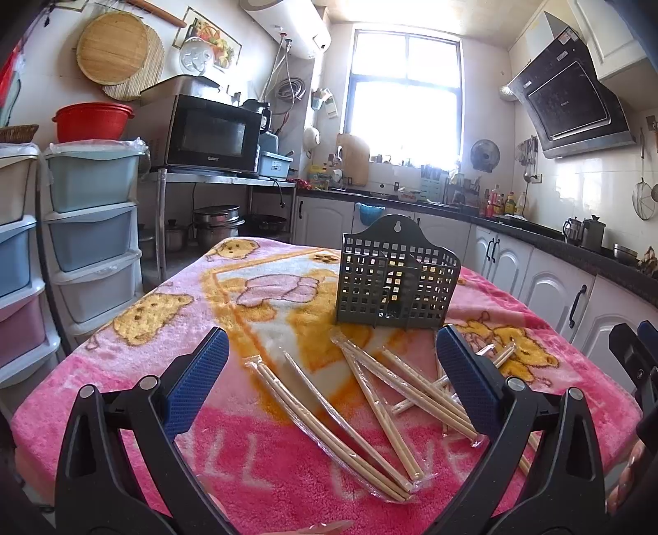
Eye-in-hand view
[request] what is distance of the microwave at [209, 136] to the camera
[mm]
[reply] 770 mm
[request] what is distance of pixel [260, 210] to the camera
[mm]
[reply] 1886 mm
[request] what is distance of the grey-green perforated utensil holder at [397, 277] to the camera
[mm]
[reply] 354 mm
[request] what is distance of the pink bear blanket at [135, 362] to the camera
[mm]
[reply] 207 mm
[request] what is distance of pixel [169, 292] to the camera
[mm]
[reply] 380 mm
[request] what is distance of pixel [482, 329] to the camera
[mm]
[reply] 375 mm
